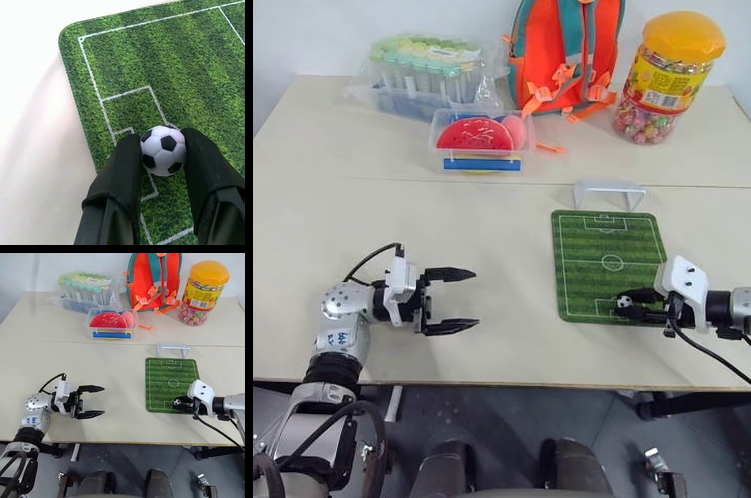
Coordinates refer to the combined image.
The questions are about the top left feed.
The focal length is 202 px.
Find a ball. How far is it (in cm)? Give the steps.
Location: (163, 150)
Opposite edges: (162, 126), (162, 176)
Span in the image = 176 - 126 = 50 px
Actual span ≈ 2.2 cm
Distance = focal length · actual span / span in the image = 202 · 2.2 / 50 = 8.9 cm
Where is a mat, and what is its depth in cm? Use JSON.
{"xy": [206, 67], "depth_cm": 13.2}
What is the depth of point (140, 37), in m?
0.136
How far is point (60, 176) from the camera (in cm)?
10.6
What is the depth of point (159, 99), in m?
0.121
